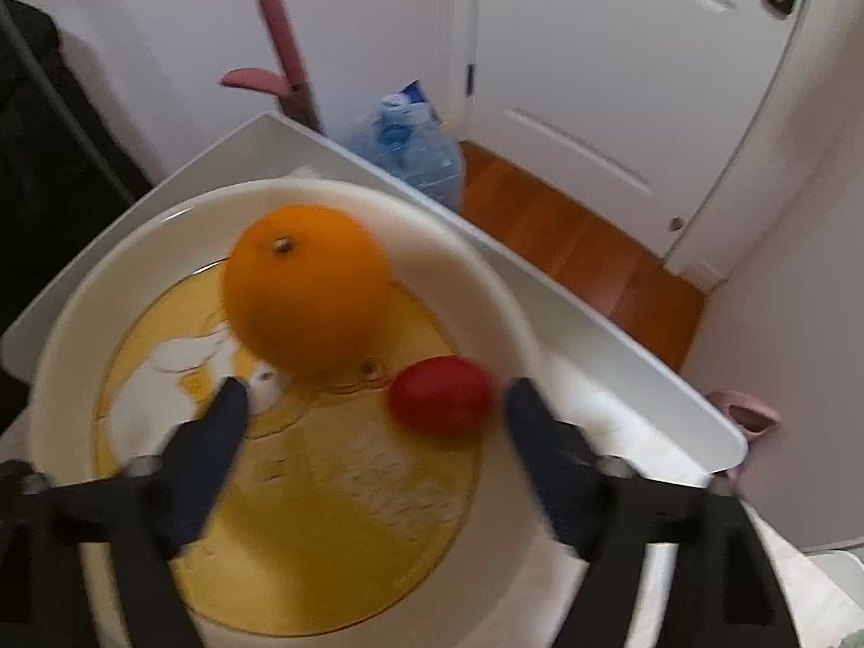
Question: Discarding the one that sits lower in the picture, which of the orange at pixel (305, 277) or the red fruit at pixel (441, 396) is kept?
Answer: the orange

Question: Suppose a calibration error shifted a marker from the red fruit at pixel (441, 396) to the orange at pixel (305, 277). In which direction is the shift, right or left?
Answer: left

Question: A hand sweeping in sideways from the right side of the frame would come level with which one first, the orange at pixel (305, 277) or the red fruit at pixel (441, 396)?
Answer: the red fruit

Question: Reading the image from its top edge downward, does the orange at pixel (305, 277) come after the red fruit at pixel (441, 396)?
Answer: no

